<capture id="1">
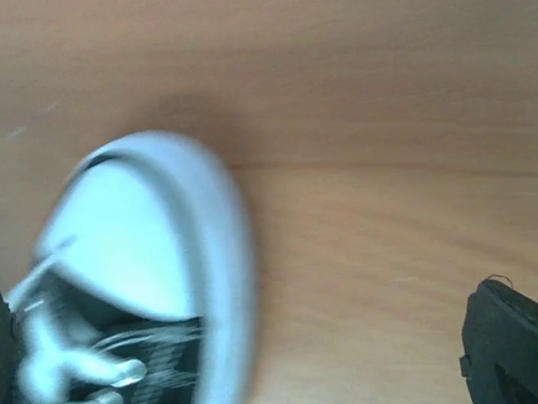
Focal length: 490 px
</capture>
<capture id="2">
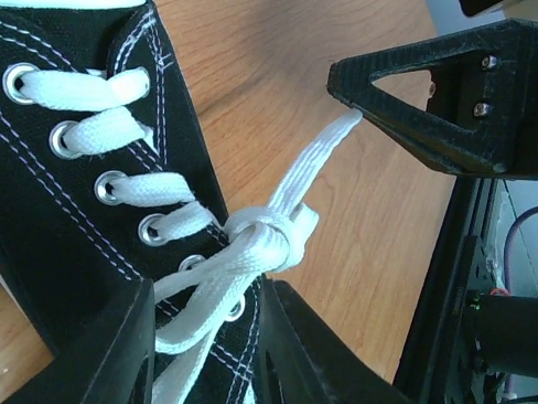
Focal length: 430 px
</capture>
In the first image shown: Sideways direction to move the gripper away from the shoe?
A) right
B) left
A
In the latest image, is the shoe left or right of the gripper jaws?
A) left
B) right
A
